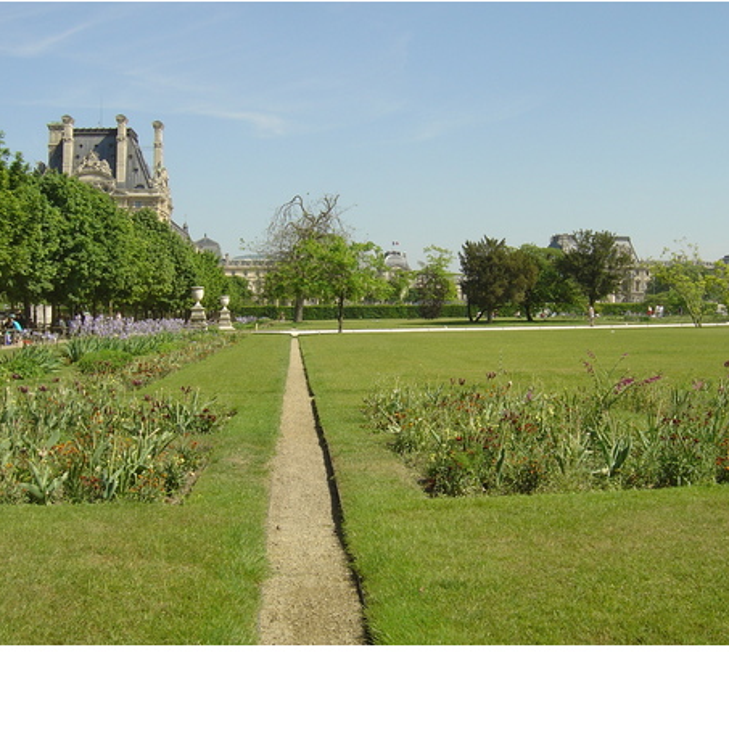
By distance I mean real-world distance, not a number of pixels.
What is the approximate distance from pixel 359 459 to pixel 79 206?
34.7 m

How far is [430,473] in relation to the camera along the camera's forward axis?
8373 mm

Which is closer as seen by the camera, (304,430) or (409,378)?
(304,430)

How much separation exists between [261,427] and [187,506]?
4.31 meters

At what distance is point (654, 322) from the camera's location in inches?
2557

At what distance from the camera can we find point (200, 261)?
231ft

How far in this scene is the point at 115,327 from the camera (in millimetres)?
28872

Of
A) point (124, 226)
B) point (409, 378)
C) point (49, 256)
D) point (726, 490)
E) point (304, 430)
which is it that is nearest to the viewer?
point (726, 490)

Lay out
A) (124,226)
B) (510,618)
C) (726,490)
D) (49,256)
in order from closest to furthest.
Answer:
(510,618), (726,490), (49,256), (124,226)

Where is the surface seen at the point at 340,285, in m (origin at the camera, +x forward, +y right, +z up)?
(52.86, -1.49, 4.86)

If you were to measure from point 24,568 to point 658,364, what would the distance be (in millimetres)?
17938

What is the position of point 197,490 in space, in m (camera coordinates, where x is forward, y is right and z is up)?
(7.96, -1.54, -1.15)

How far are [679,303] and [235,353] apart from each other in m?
59.3

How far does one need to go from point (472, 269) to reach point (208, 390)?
1964 inches

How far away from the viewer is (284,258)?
67.2m

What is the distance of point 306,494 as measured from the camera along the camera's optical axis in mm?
8090

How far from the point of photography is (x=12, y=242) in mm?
32397

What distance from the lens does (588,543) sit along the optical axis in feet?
19.8

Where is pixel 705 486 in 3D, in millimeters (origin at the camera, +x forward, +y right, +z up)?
(7775, 3054, -1093)

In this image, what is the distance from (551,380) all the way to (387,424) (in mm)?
6108

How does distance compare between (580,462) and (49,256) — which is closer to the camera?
(580,462)

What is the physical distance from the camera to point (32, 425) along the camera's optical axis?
33.7 feet

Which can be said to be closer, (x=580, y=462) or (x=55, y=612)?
(x=55, y=612)
